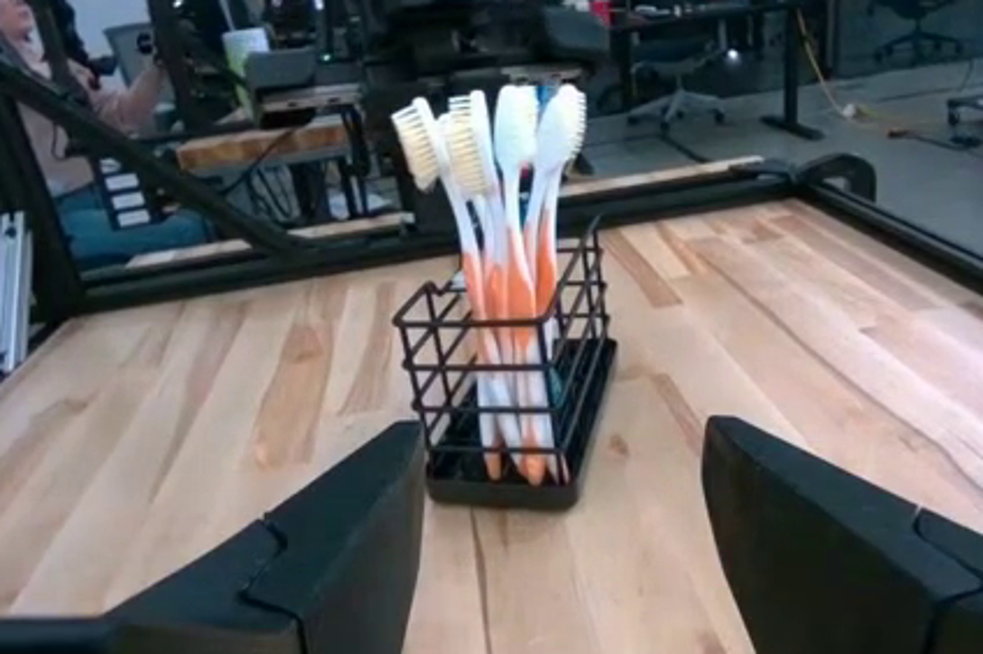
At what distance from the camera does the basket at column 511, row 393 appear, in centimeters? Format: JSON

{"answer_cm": 34.5}

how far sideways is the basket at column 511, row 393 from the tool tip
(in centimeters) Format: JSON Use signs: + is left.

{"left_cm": 0.8}

